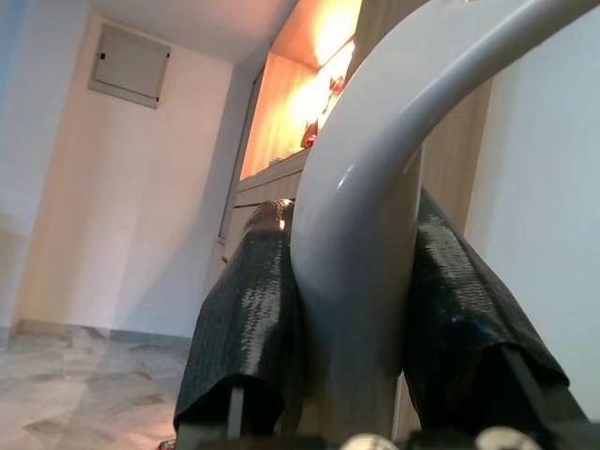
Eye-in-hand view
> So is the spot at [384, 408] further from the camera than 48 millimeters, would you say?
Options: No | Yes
Yes
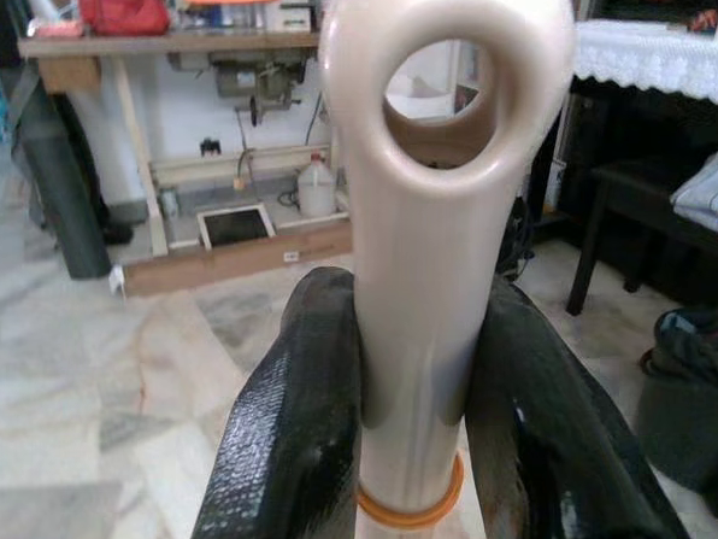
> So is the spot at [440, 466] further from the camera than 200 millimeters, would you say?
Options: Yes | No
No
